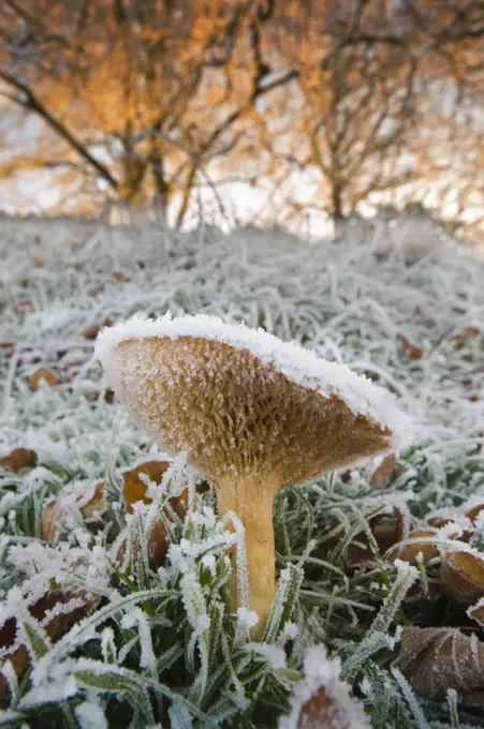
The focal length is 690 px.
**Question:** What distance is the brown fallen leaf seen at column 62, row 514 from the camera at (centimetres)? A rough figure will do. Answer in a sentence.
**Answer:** Relative to the camera, the brown fallen leaf seen at column 62, row 514 sits at a depth of 23 centimetres.

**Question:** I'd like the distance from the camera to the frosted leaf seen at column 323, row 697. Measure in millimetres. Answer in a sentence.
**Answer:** From the lens, the frosted leaf seen at column 323, row 697 is about 134 millimetres away.

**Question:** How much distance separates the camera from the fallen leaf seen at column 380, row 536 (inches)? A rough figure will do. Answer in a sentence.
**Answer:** The fallen leaf seen at column 380, row 536 appears at a camera distance of 9 inches.

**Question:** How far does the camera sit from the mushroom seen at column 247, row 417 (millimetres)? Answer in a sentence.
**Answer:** In camera coordinates, the mushroom seen at column 247, row 417 has a depth of 165 millimetres.

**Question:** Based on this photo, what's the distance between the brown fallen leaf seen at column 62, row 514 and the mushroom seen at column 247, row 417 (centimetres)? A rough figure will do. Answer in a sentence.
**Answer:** The distance of the brown fallen leaf seen at column 62, row 514 from the mushroom seen at column 247, row 417 is about 10 centimetres.

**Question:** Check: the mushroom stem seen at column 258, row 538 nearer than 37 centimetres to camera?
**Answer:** Yep.

